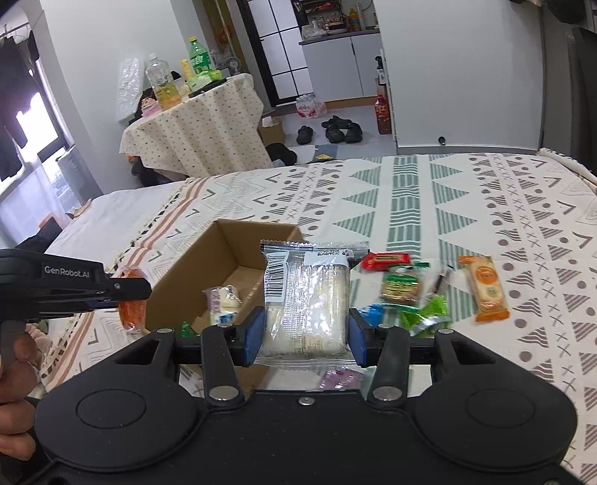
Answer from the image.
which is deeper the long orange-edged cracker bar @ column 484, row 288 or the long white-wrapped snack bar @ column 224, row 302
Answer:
long white-wrapped snack bar
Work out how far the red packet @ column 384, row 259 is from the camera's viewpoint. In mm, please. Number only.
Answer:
369
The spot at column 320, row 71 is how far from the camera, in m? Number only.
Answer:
2.301
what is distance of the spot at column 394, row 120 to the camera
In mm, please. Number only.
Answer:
1471
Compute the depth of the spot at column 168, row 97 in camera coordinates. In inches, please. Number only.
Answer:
30.1
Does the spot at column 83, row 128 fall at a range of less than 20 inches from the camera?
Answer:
no
